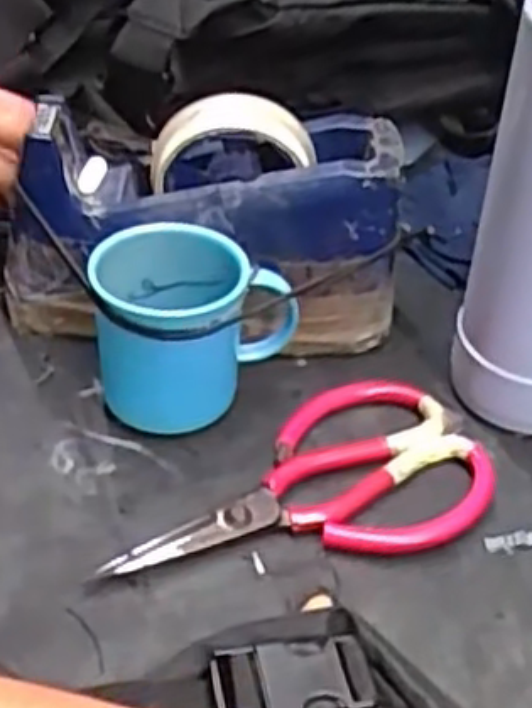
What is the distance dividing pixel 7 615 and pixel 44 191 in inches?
8.03

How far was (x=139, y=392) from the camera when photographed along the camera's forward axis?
532mm

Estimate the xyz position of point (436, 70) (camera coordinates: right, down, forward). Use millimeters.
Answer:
(117, -193, 700)

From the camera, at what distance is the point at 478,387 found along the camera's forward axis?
0.524 m

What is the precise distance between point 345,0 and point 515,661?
0.392 metres

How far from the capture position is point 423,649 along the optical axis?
0.443 metres

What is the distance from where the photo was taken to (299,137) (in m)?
0.524

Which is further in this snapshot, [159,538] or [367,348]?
[367,348]

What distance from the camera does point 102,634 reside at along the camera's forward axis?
448 mm

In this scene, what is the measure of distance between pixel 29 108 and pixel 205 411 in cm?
18.9

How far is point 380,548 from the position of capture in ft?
1.567

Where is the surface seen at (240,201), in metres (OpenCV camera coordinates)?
(-0.013, -0.076, 0.514)

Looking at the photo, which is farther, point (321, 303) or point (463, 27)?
point (463, 27)

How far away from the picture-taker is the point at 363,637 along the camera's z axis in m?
0.420

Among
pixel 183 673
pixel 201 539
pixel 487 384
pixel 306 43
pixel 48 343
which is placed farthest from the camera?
pixel 306 43

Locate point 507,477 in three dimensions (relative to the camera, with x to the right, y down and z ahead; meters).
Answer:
(0.115, 0.058, 0.513)

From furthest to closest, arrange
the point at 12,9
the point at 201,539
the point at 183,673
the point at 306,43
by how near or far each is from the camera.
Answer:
the point at 12,9, the point at 306,43, the point at 201,539, the point at 183,673

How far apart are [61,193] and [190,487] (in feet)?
0.527

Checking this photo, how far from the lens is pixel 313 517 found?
48.7 cm

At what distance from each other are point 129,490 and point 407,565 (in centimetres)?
13.2

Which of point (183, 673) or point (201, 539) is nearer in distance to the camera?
point (183, 673)

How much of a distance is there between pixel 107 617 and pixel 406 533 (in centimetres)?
13.7

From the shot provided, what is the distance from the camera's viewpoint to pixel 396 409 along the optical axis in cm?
53.3
